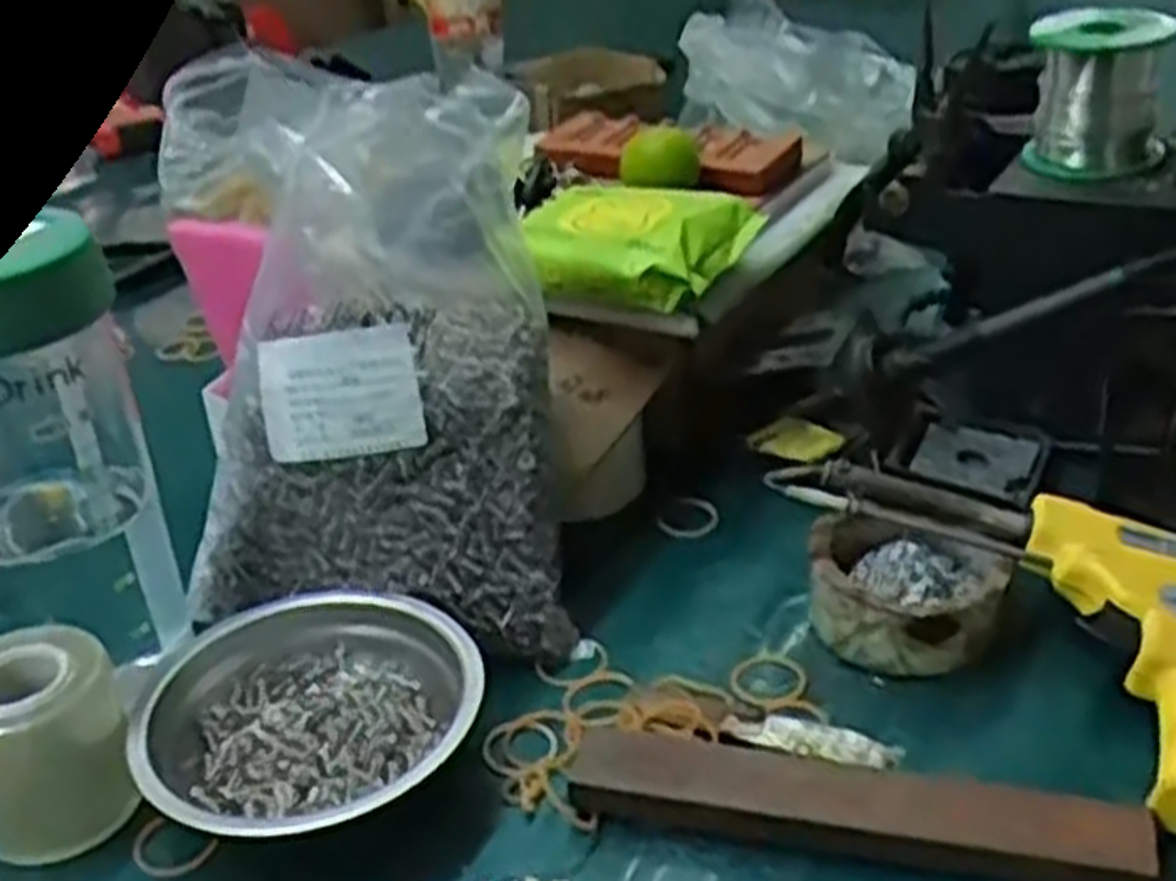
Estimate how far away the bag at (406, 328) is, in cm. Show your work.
Edges: (483, 73), (486, 646)
Actual size ≈ 24.8 cm
Size in pixels = √((486 - 483)² + (646 - 73)²) = 573 px
Focal length ≈ 1250 px
Depth = focal length × actual size / size in pixels = 1250 × 24.8 / 573 = 54.1 cm
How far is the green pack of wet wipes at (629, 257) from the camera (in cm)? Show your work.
Edges: (521, 218), (757, 235)
Actual size ≈ 12.1 cm
Size in pixels = √((757 - 521)² + (235 - 218)²) = 237 px
Depth = focal length × actual size / size in pixels = 1250 × 12.1 / 237 = 63.8 cm
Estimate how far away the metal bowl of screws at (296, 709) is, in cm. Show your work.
Edges: (126, 761), (484, 667)
Actual size ≈ 14.4 cm
Size in pixels = √((484 - 126)² + (761 - 667)²) = 370 px
Depth = focal length × actual size / size in pixels = 1250 × 14.4 / 370 = 48.6 cm
